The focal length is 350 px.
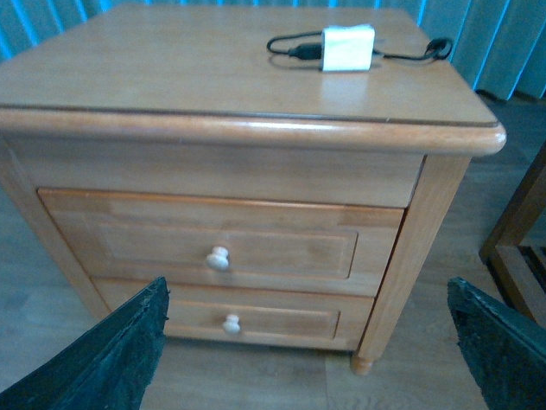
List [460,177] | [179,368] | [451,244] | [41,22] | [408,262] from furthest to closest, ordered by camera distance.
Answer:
[41,22], [451,244], [179,368], [408,262], [460,177]

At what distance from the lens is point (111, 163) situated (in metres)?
0.32

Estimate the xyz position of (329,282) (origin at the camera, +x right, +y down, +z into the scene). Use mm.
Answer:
(69, 94, 416)

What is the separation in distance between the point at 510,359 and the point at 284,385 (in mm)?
597

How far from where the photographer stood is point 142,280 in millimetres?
450

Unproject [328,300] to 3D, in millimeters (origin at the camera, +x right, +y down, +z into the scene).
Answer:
(72, 124, 444)

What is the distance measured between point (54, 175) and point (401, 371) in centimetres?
62.4

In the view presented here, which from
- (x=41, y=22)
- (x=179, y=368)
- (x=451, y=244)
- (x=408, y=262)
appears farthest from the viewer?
(x=41, y=22)

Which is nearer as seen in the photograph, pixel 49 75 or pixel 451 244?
pixel 49 75

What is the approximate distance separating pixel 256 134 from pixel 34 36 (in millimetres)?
1491

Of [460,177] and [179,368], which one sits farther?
[179,368]

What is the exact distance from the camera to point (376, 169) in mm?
302

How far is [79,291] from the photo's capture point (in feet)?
1.59

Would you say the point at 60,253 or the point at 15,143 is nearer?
the point at 15,143

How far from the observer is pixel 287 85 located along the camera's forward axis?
1.048 ft

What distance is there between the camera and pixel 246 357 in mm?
637

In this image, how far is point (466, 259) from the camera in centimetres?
82.7

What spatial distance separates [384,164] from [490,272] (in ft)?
2.19

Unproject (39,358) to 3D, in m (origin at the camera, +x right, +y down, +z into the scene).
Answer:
(-0.444, 0.292, 0.646)

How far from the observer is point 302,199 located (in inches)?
13.08

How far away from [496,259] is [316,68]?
0.67 metres

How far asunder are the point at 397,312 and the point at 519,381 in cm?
41.2

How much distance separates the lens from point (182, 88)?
315mm
